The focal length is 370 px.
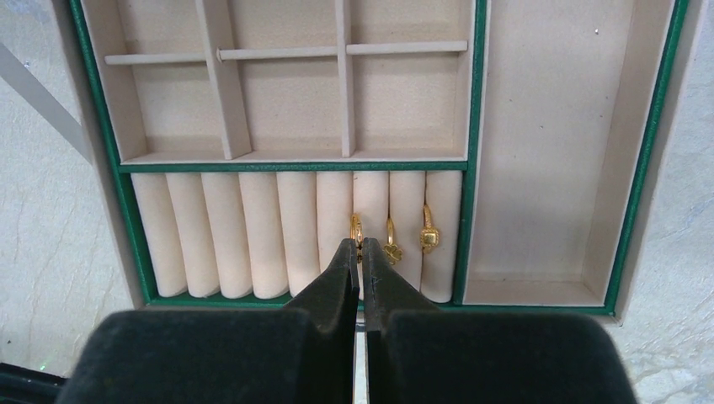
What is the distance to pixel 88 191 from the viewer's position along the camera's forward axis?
22.1cm

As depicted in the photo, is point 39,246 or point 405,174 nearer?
point 405,174

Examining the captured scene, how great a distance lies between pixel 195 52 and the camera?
5.55 inches

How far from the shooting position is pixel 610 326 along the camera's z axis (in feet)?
0.52

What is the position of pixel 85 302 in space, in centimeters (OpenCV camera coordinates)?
(-19.3, 6.5, 25.0)

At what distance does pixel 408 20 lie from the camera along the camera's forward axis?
0.457ft

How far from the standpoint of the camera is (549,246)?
0.554 feet

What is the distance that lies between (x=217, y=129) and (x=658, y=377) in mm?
307

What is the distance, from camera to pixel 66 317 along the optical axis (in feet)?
0.84

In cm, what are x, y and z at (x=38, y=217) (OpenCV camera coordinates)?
(-20.7, 0.6, 23.0)

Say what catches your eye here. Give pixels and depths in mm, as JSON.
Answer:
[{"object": "box", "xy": [648, 168], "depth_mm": 137}]

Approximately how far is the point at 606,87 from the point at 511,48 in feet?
0.14

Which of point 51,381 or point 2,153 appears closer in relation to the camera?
point 2,153

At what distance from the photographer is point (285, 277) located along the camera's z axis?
170 mm

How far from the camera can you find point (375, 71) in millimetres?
147

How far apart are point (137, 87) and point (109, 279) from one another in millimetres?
151

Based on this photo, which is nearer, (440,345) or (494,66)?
(440,345)

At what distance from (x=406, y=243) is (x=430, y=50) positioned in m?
0.08
